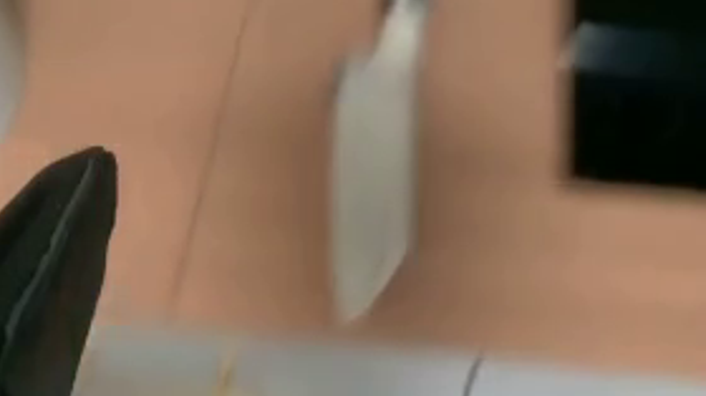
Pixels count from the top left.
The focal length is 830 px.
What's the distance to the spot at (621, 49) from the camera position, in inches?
19.5 in
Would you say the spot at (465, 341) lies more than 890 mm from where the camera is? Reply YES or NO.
NO
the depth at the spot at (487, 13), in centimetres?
50.9 cm
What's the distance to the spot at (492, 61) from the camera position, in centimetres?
49.3 cm
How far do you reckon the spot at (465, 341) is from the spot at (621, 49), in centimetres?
20.9 cm
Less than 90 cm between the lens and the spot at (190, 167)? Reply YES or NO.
YES
